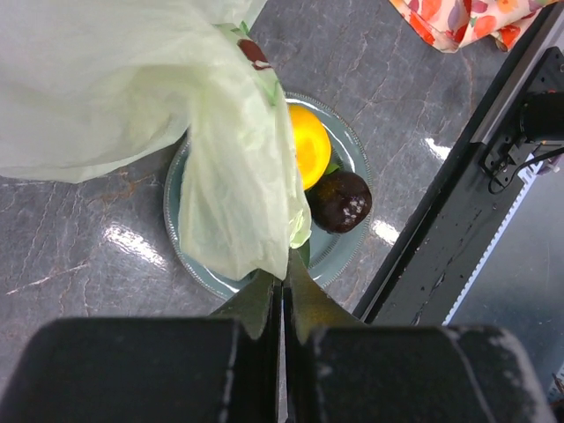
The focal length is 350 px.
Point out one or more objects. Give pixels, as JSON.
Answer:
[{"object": "plastic bag", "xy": [107, 79]}]

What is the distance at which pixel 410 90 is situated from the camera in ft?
1.330

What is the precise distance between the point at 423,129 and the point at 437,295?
0.231m

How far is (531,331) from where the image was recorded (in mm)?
592

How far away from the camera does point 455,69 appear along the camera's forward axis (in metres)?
0.425

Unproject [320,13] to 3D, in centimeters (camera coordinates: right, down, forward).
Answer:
(3.4, -20.2, 34.7)

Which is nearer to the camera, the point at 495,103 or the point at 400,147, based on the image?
the point at 400,147

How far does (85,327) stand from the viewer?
0.033 meters

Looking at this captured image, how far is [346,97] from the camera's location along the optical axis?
0.376m

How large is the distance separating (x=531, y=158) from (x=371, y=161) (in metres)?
0.272

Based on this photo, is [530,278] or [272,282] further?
[530,278]

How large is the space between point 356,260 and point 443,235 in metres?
0.139

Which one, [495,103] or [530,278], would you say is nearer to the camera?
[495,103]

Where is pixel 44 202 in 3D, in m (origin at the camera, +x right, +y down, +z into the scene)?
(-0.204, -0.009, 0.287)

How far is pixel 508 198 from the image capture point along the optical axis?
50.1cm

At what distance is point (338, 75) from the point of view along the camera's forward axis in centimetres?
36.7

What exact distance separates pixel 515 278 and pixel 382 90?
384 millimetres

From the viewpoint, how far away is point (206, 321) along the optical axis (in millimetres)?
34
